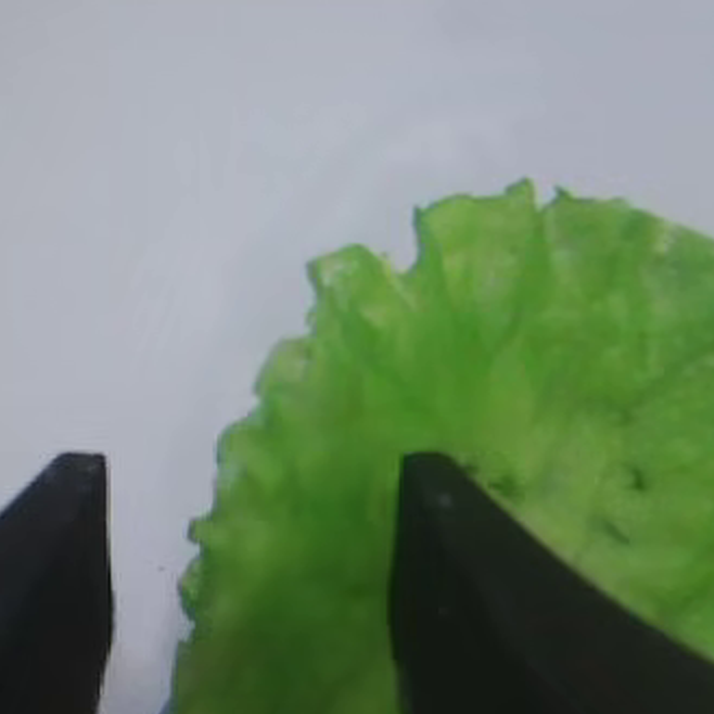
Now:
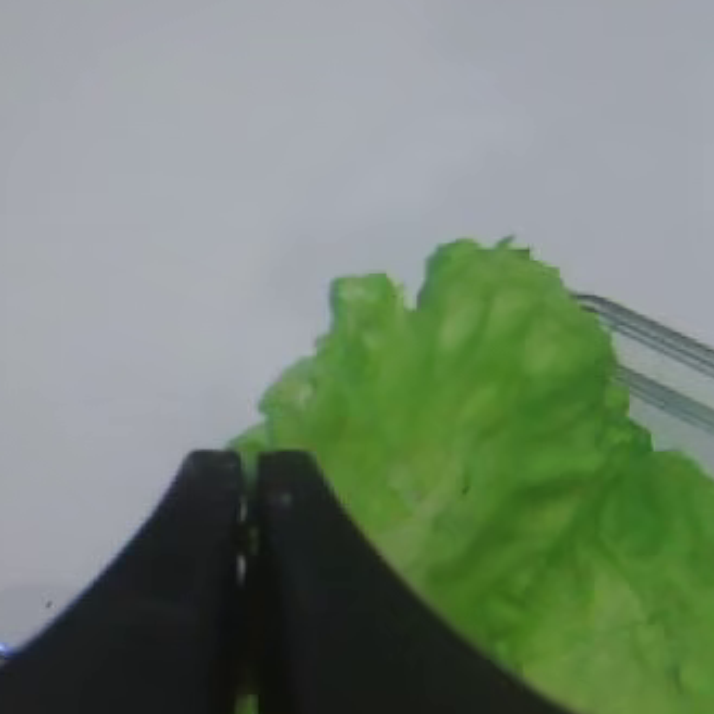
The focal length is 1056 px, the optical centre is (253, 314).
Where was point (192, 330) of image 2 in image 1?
[129, 334]
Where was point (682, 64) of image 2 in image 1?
out of view
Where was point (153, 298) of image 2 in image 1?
[85, 303]
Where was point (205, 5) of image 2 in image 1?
out of view
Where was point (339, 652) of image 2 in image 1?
on the gripper
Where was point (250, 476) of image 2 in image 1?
on the gripper
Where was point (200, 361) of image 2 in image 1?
[141, 368]
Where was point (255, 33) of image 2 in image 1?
out of view
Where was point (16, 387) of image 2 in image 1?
out of view
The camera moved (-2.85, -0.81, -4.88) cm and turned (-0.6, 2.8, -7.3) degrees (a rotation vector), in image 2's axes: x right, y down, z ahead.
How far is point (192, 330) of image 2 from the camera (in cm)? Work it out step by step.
Match in image 1: (129, 334)
Lens distortion: small
Corrected for the turn = (129, 334) rotated by (0.6, -2.8, 7.3) degrees = (76, 304)
Parallax in x = 76 - 192 = -116 px
Pixels from centre = 76 - 253 = -177 px
Depth = (focal length * move right - pixels from centre * move ahead) / parallax = (1056 * (-2.85) - (-177) * (-4.88)) / (-116) = (-3009.6 - 863.76) / (-116) = -3873.36 / (-116) = 33.4 cm
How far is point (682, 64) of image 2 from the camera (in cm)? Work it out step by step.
Match in image 1: out of view, so can't triangulate
Estimated depth ~ 33.7 cm
